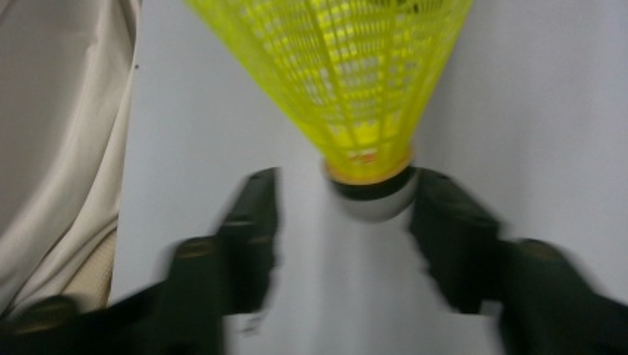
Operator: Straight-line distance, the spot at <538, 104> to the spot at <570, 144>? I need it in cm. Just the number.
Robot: 3.0
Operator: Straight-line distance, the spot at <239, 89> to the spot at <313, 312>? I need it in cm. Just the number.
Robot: 13.6
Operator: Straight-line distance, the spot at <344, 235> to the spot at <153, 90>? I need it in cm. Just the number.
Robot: 14.2
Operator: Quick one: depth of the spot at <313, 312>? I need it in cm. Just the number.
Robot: 18.1
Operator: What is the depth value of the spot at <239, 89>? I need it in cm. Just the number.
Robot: 19.1
